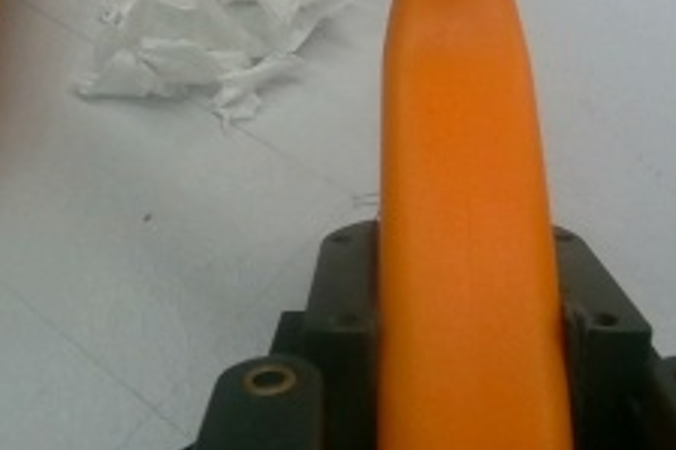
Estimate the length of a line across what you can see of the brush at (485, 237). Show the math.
True size ~ 2.4 cm
Edge pixels: (378, 239), (553, 237)
Size in pixels = sqrt((553 - 378)**2 + (239 - 237)**2) = 175 px
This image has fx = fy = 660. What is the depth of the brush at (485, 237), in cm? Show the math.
Depth = focal length * true size / size in pixels = 660 * 2.4 / 175 = 9.1 cm
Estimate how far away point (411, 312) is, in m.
0.083
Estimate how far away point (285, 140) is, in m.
0.239
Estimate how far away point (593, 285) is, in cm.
8.7
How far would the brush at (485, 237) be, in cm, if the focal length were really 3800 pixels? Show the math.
Depth = focal length * true size / size in pixels = 3800 * 2.4 / 175 = 52.1 cm
